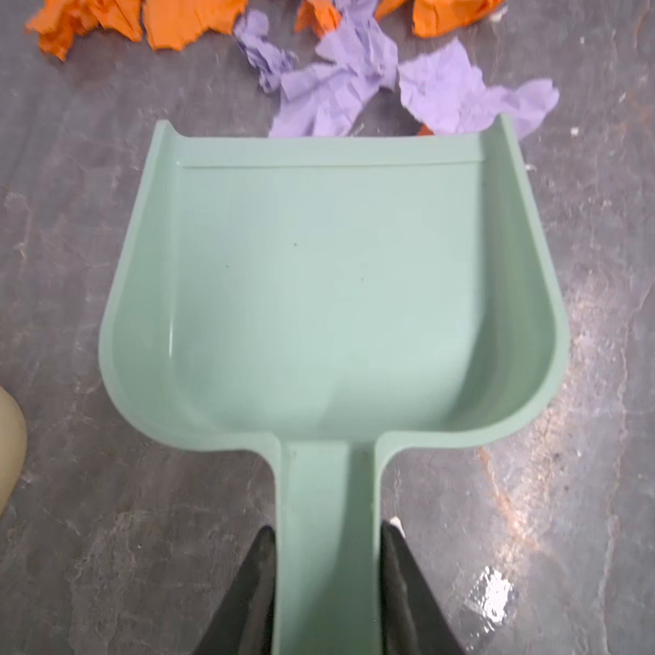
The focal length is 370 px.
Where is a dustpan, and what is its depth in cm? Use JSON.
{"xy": [332, 272], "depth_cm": 14.0}
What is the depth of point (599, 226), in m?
0.222
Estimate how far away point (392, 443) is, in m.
0.084
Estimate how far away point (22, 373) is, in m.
0.236
